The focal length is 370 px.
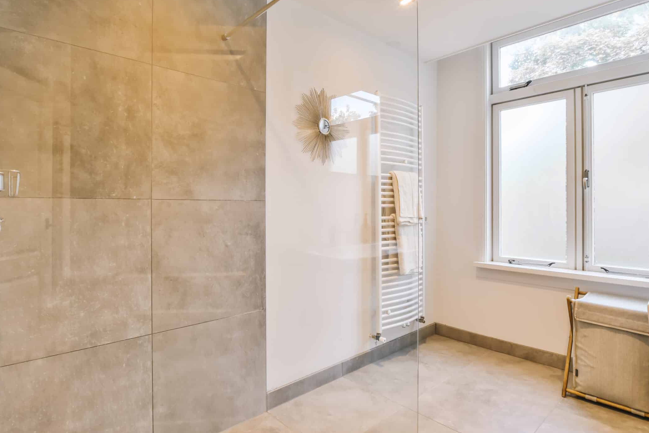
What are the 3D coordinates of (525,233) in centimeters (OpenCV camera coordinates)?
(154, 13, 285)

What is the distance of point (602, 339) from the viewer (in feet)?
6.90

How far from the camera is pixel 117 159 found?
150 cm

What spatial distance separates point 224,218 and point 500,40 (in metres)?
2.44

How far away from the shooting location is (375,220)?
5.71 feet

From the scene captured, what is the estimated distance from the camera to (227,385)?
1.87 m

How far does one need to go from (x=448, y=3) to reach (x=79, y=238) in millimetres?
2256

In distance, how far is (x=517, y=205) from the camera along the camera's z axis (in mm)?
2885

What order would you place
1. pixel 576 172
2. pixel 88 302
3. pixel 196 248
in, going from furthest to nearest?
1. pixel 576 172
2. pixel 196 248
3. pixel 88 302

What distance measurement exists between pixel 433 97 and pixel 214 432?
289 cm

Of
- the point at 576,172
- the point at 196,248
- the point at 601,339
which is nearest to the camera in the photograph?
the point at 196,248

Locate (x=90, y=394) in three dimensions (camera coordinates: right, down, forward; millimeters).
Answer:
(-920, 694, 1489)

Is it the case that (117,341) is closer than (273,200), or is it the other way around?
(117,341)

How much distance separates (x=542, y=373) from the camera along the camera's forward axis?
2.56 m

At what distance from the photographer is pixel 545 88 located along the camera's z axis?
264 centimetres

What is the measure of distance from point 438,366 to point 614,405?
97cm

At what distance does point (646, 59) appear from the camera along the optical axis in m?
2.23

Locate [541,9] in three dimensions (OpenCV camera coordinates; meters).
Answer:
(1.33, -1.27, 2.21)

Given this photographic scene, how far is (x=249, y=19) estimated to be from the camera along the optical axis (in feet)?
5.74

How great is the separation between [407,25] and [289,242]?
122 centimetres

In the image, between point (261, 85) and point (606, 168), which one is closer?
point (261, 85)

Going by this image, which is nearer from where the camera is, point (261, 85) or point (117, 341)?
point (117, 341)

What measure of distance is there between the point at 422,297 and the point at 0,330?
6.60 feet
